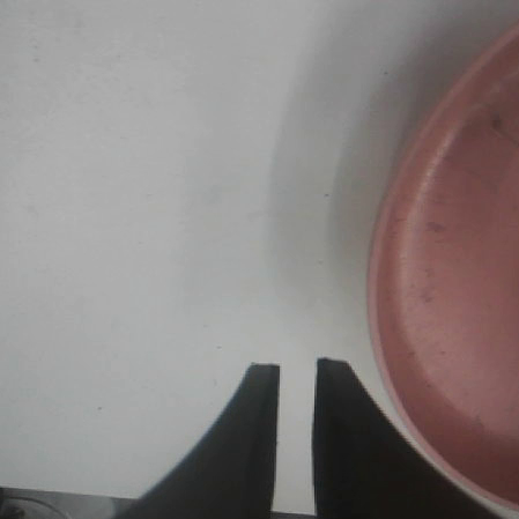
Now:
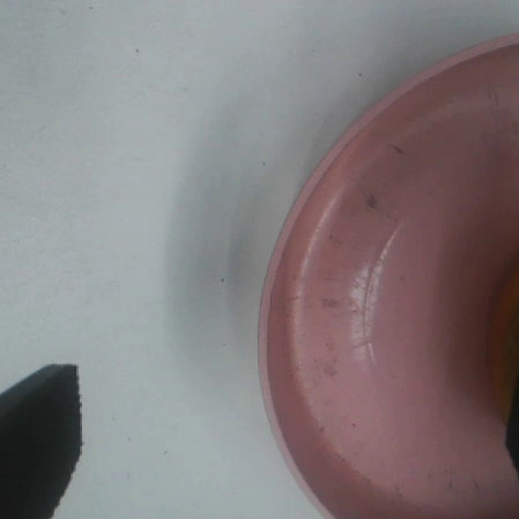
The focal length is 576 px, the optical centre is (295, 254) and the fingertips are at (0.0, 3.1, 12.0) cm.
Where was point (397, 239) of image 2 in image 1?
[517, 165]
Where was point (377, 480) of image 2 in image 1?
[460, 406]
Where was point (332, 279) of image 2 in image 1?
[442, 203]
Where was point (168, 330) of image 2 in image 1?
[267, 242]
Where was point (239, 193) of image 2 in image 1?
[355, 104]
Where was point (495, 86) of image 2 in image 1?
out of view
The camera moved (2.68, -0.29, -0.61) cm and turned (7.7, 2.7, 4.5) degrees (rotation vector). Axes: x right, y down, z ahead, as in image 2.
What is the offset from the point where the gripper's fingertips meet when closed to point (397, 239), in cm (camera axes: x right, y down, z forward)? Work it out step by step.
In image 1: (517, 165)
Lens distortion: small
Without the rotation = (517, 165) rotated by (-7.7, -2.7, -4.5) degrees = (479, 228)
Shift in x = 479 - 397 = 82 px
Pixels from centre = 479 - 295 = 184 px
Depth = (focal length · move right - pixels from centre · move ahead) / shift = (576 · 2.68 - 184 · (-0.61)) / 82 = (1543.68 - (-112.24)) / 82 = 1655.92 / 82 = 20.2 cm
Right of the camera = (x - centre x) · depth / focal length = (397 - 295) · 20.2 / 576 = 3.6 cm
Down from the camera = (y - centre y) · depth / focal length = (239 - 254) · 20.2 / 576 = -0.5 cm
From the fingertips = (right, down, depth) - fingertips = (3.6, -0.5, 20.2) - (0.0, 3.1, 12.0) = (3.6, -3.6, 8.2) cm
Would closing now pinch that exact spot? no
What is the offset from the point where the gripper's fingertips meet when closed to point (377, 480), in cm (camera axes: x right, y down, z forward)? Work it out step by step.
In image 1: (460, 406)
Lens distortion: small
Without the rotation = (460, 406) rotated by (-7.7, -2.7, -4.5) degrees = (452, 477)
Shift in x = 452 - 377 = 75 px
Pixels from centre = 452 - 295 = 157 px
Depth = (focal length · move right - pixels from centre · move ahead) / shift = (576 · 2.68 - 157 · (-0.61)) / 75 = (1543.68 - (-95.77)) / 75 = 1639.45 / 75 = 21.9 cm
Right of the camera = (x - centre x) · depth / focal length = (377 - 295) · 21.9 / 576 = 3.1 cm
Down from the camera = (y - centre y) · depth / focal length = (480 - 254) · 21.9 / 576 = 8.6 cm
From the fingertips = (right, down, depth) - fingertips = (3.1, 8.6, 21.9) - (0.0, 3.1, 12.0) = (3.1, 5.5, 9.9) cm
Would closing now pinch that exact spot? no
